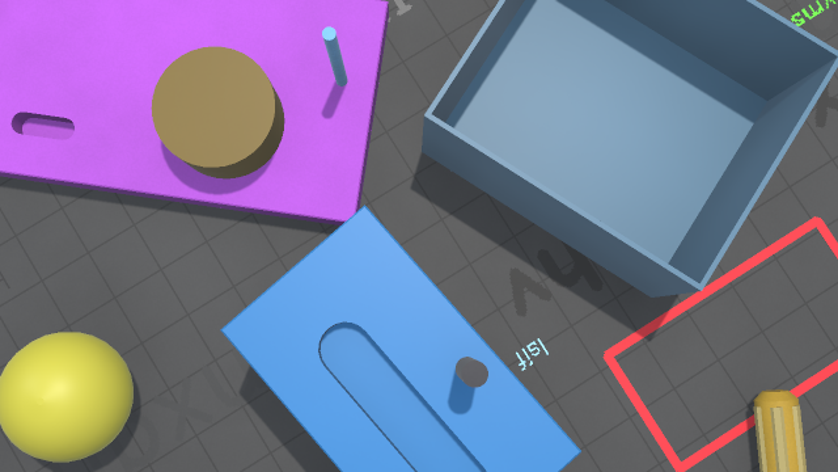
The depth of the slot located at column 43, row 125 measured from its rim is 0.9 cm.
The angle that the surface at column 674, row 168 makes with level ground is 0°.
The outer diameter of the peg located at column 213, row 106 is 4.1 cm.
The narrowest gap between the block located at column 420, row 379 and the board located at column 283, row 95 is 0.6 cm.
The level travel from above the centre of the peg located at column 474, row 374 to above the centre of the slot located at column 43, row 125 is 16.7 cm.
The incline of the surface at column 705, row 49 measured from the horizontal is 90°.
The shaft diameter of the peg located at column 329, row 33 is 0.4 cm.
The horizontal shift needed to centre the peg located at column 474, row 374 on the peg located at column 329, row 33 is 10.6 cm.
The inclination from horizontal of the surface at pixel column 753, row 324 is 0°.
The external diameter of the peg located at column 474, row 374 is 0.7 cm.
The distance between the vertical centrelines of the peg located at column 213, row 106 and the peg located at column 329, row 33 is 4.3 cm.
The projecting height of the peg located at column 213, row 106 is 2.2 cm.
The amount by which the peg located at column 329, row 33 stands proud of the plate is 5.1 cm.
